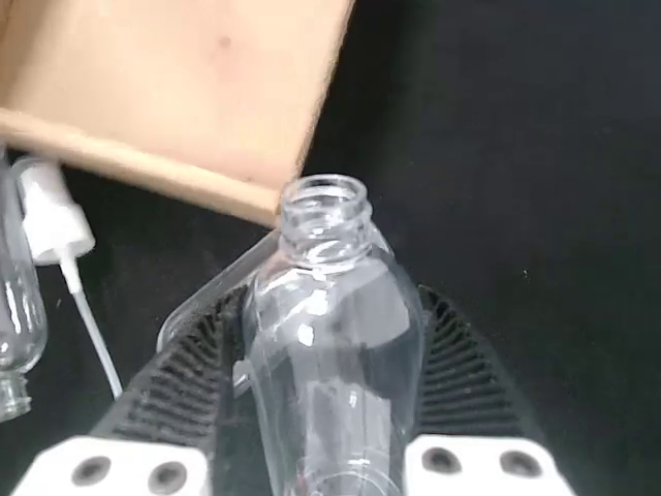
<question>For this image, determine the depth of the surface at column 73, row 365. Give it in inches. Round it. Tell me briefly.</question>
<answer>It's about 8 inches away.</answer>
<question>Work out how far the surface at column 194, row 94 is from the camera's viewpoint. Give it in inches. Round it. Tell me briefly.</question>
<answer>Looks like 8 inches.</answer>
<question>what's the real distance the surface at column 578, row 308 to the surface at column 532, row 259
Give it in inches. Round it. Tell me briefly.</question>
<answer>Estimated: 1 inch.</answer>
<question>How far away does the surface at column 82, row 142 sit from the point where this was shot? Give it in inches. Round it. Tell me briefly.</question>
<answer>The surface at column 82, row 142 sits about 7 inches away.</answer>
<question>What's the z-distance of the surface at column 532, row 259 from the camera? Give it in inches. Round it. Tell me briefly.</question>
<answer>About 8 inches from the camera.</answer>
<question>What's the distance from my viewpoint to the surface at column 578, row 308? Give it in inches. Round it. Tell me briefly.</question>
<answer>8 inches or so.</answer>
